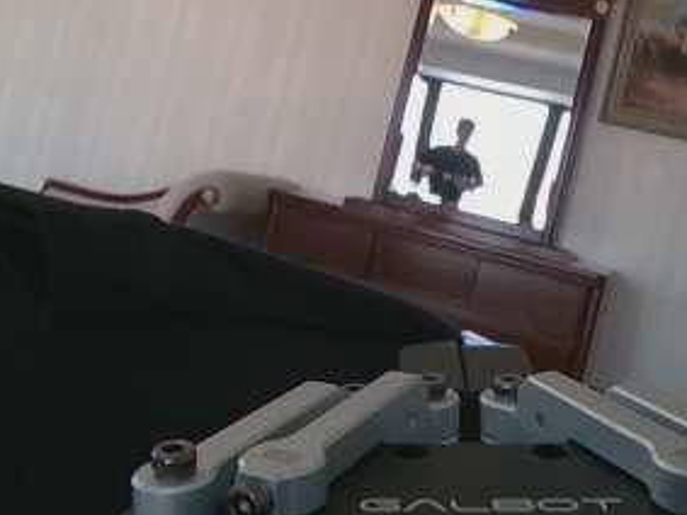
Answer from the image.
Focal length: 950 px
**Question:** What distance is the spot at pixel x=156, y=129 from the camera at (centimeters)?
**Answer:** Approximately 395.1 centimeters

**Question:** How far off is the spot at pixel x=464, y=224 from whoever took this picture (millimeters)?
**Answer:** Approximately 3466 millimeters

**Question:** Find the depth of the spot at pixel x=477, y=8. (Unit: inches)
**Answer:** Approximately 135.9 inches

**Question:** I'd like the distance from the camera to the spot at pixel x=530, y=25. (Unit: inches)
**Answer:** Approximately 133.4 inches

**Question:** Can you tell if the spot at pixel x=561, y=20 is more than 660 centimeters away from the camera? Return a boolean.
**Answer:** False

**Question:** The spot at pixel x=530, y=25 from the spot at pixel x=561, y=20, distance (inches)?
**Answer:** Approximately 4.6 inches

